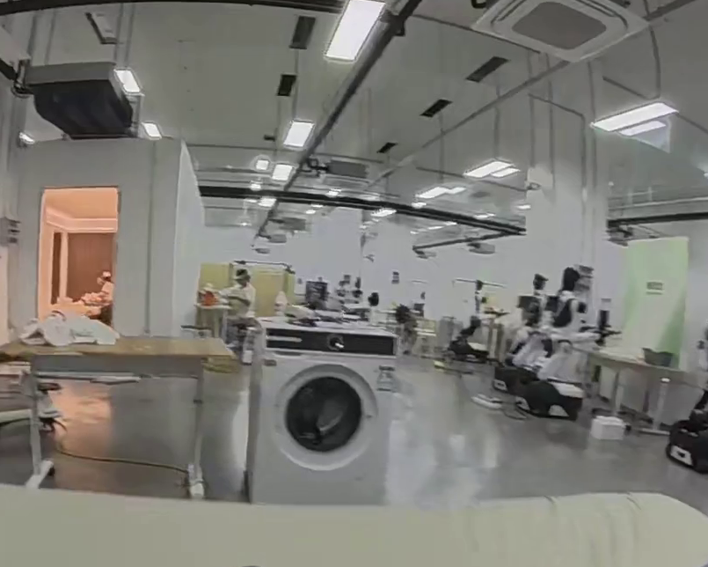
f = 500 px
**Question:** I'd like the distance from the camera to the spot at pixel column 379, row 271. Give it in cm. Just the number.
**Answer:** 829.5

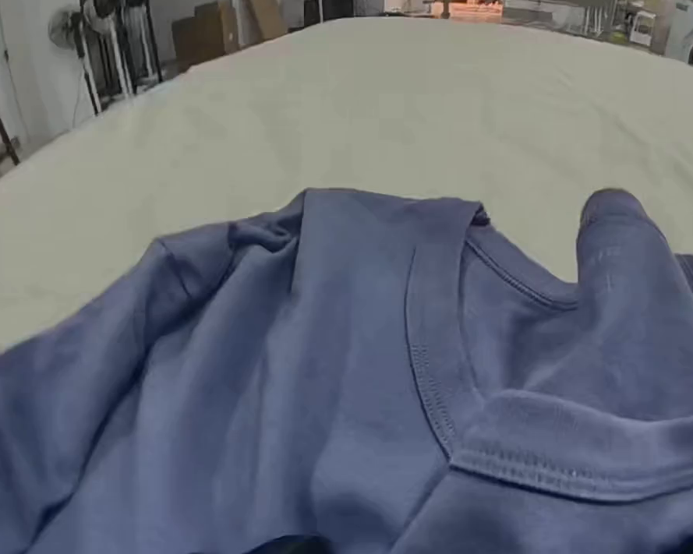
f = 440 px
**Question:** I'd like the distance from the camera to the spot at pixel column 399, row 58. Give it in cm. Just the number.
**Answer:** 50.9

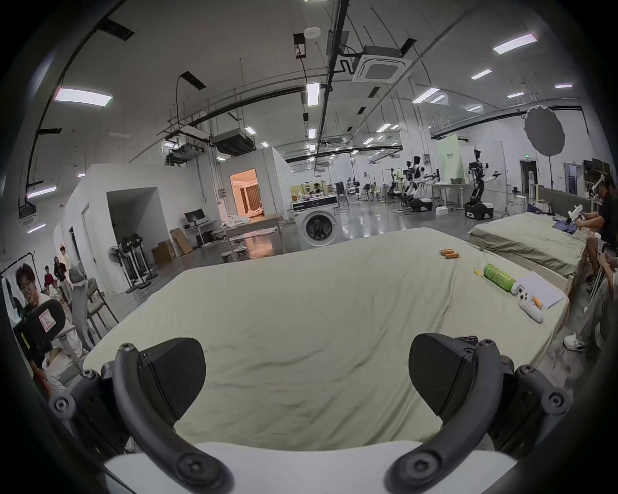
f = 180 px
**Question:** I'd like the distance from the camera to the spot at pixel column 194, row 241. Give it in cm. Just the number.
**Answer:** 563.0

